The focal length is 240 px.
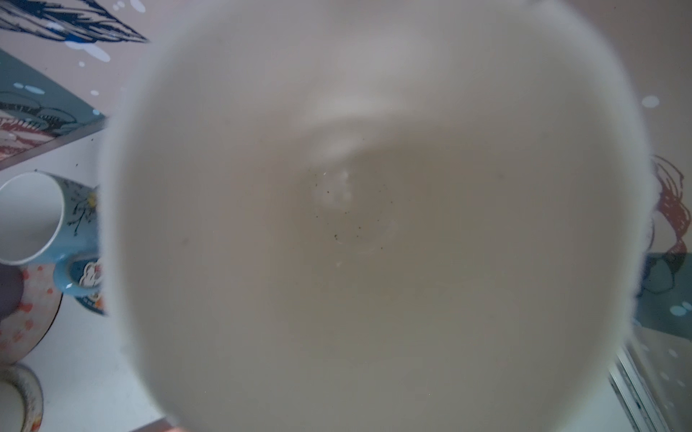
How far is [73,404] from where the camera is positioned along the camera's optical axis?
0.297 metres

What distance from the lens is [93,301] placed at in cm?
31.5

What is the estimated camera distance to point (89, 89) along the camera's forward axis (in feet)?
1.143

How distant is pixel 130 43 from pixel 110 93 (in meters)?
0.092

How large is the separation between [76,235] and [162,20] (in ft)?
0.865

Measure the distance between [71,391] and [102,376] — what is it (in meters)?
0.040

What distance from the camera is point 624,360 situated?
0.278 metres

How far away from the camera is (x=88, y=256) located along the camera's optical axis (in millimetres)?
265

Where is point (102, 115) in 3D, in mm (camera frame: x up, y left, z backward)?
(146, 384, -386)

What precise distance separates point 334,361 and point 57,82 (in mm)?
503

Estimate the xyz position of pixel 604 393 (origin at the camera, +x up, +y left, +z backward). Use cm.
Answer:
(-18.6, -28.9, -26.8)

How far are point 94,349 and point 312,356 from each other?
0.397 metres

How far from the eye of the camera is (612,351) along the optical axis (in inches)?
3.02

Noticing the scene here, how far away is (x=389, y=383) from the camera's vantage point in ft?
0.253

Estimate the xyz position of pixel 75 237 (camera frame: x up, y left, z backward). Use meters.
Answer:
(-0.022, 0.264, -0.238)

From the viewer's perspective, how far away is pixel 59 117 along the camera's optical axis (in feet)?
1.203

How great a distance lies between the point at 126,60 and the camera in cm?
33.5
